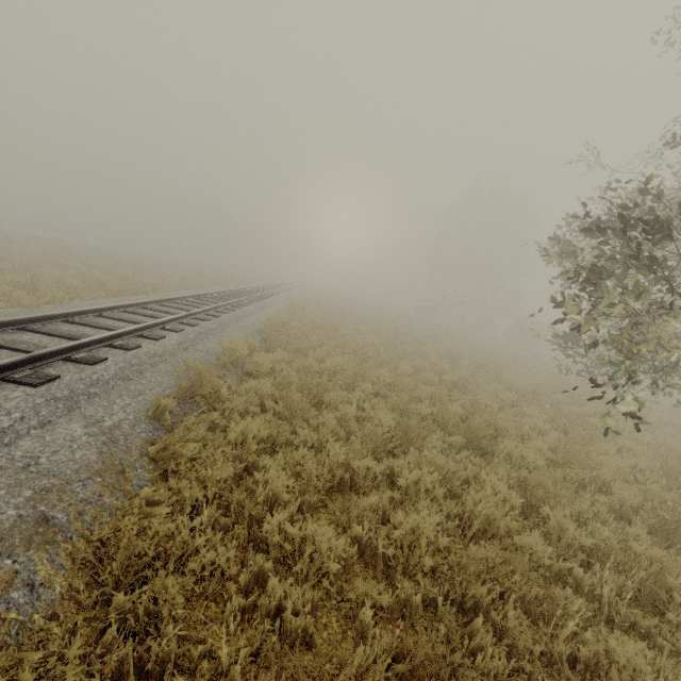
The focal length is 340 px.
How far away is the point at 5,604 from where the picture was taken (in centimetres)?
225

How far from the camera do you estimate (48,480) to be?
10.3 feet

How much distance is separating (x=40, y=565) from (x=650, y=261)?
301 inches

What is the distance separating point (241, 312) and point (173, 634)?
12.6 m

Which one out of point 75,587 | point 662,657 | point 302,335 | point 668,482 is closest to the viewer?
point 75,587

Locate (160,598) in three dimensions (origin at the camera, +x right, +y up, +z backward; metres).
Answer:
(-1.34, -1.91, -2.53)

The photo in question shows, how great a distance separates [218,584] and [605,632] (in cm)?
367

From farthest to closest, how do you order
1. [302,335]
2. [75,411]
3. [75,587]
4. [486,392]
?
[302,335], [486,392], [75,411], [75,587]

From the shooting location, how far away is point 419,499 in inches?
179

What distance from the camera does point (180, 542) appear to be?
9.99ft

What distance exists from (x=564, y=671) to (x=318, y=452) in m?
3.56

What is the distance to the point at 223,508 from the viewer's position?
3.97 metres

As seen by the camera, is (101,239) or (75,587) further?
(101,239)

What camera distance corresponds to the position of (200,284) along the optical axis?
2158 cm

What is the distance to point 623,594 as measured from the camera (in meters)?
3.77

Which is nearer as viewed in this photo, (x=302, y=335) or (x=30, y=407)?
(x=30, y=407)

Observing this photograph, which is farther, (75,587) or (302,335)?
(302,335)

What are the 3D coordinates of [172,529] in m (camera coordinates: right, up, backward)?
(-1.39, -1.56, -2.81)

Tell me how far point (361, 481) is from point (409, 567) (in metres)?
1.42

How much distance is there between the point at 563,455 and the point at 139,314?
35.5 ft

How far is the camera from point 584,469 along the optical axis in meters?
6.15
